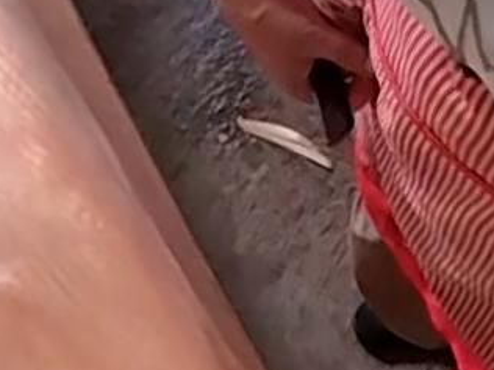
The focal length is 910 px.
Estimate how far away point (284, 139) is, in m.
1.463
